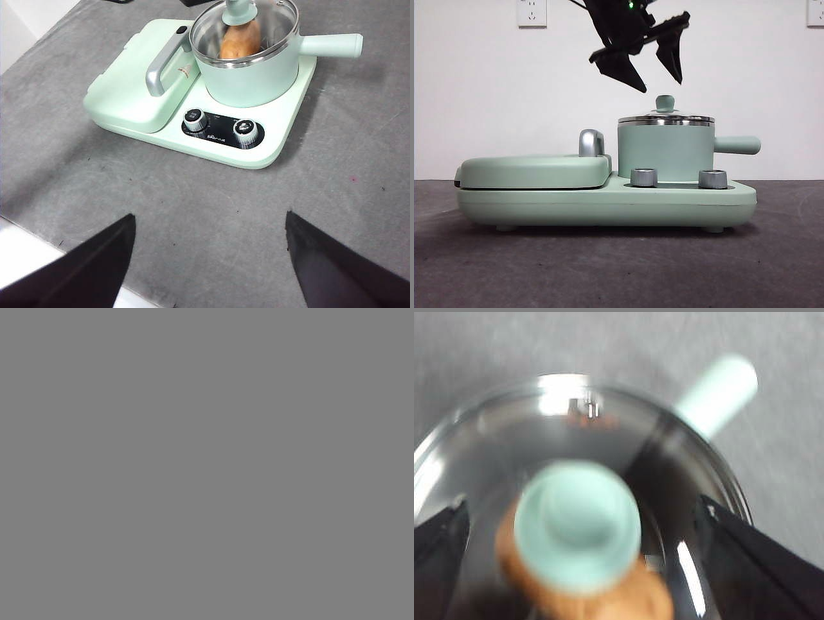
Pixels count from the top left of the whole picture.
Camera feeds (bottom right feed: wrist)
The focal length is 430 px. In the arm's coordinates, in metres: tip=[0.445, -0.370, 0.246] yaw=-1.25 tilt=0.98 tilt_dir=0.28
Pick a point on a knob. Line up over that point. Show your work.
Knob: at (577, 525)
Going straight down, the gripper lands at: (581, 539)
Offset right in the image ~ -0.002 m
Offset up in the image ~ 0.005 m
Image right, in the arm's axes = (cos(yaw), sin(yaw)) = (cos(-1.25), sin(-1.25)) = (0.315, -0.949)
Image up, in the arm's axes = (-sin(yaw), cos(yaw)) = (0.949, 0.315)
Move = offset right * image right + offset up * image up = -0.002 * (0.315, -0.949) + 0.005 * (0.949, 0.315) = (0.004, 0.003) m
New position = tip + move = (0.445, -0.370) + (0.004, 0.003) = (0.449, -0.367) m
Distance to move = sqrt(0.004**2 + 0.003**2) = 0.005 m
Already lined up (within 0.02 m)? 0.005 < 0.02, so yes
